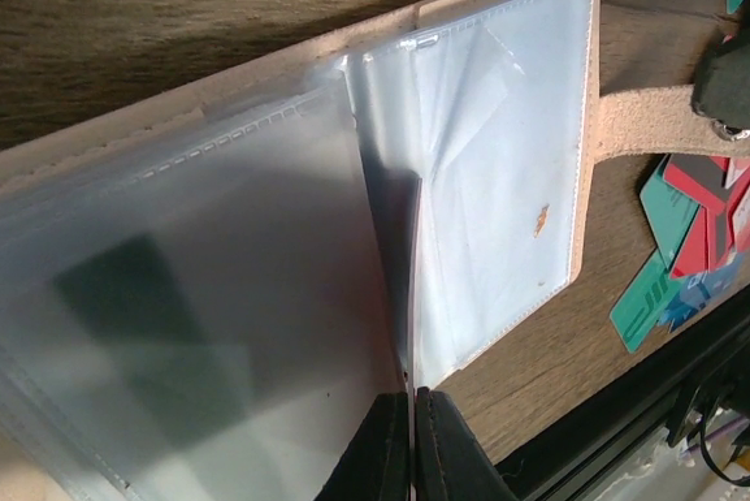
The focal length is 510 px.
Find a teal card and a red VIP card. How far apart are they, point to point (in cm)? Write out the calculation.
Teal card: at (642, 303), depth ~ 24.3 cm
Red VIP card: at (697, 176), depth ~ 20.6 cm
Difference across the image ~ 5.7 cm
Depth difference = 24.3 - 20.6 = 3.7 cm
Straight-line distance = sqrt(difference across the image**2 + depth difference**2) = sqrt(5.7**2 + 3.7**2) = 6.8 cm
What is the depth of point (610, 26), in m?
0.14
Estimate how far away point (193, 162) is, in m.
0.07
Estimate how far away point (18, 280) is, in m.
0.06
